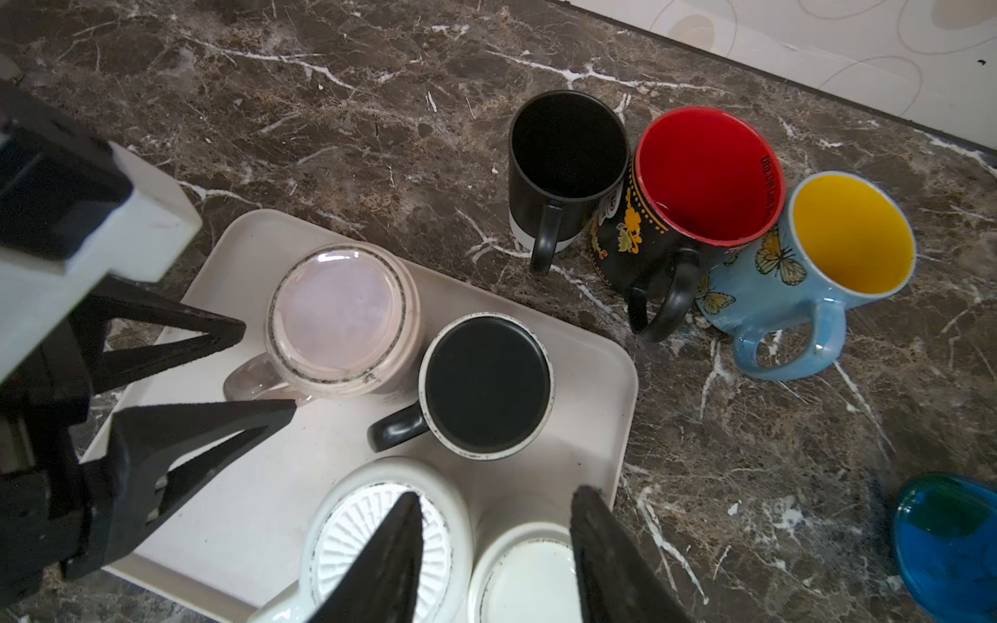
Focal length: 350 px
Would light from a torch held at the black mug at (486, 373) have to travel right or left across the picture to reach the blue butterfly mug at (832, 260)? right
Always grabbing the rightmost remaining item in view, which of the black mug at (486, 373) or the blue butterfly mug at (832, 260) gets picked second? the black mug
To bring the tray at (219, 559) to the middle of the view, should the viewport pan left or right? left
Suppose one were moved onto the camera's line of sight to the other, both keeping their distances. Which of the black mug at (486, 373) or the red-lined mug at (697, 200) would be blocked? the red-lined mug
